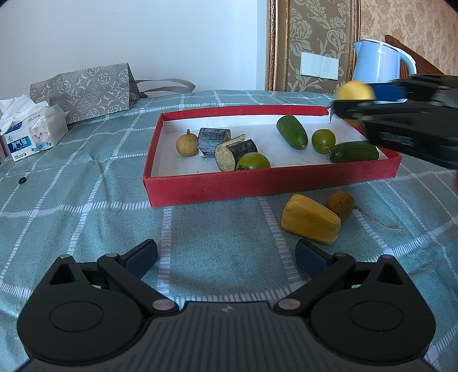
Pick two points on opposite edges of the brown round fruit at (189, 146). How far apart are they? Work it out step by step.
Physical size ≈ 2.9 cm
Edges: (180, 136), (196, 153)
Size in pixels = √((196 − 180)² + (153 − 136)²) = 23 px
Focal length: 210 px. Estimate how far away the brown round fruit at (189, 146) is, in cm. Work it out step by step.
Distance from the camera = focal length × physical size / size in pixels = 210 × 2.9 / 23 = 26.5 cm
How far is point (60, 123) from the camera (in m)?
0.341
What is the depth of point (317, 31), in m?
0.563
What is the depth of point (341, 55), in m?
0.625
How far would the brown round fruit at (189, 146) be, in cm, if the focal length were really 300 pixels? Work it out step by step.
Distance from the camera = focal length × physical size / size in pixels = 300 × 2.9 / 23 = 37.8 cm
